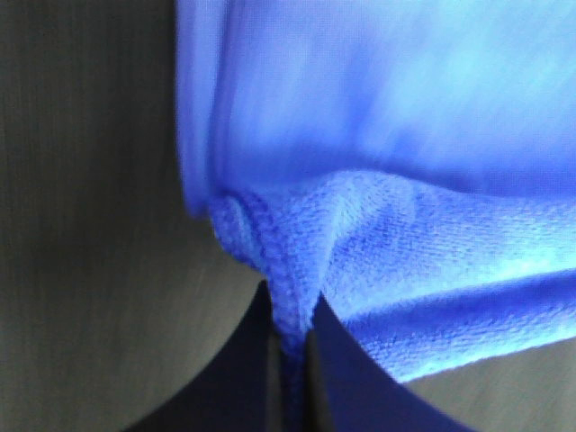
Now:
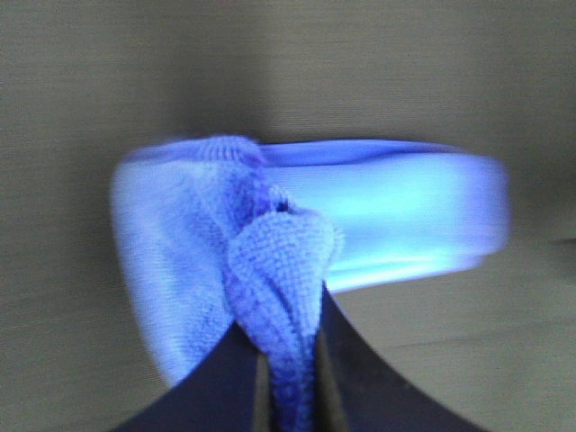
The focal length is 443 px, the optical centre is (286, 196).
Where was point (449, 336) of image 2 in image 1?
out of view
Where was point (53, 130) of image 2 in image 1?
out of view
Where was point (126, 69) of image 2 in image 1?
out of view
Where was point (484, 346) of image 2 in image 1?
out of view
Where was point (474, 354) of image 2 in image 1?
out of view
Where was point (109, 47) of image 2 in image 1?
out of view
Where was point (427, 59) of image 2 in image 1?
out of view
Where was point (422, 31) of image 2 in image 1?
out of view
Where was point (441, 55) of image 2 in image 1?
out of view
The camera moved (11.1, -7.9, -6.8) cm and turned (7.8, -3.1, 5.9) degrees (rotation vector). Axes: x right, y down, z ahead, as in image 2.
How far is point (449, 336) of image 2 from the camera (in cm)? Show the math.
Same point in image 1: out of view, so can't triangulate
Depth: about 33.0 cm
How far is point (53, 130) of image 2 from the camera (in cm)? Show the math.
Same point in image 1: out of view, so can't triangulate
Depth: about 24.1 cm
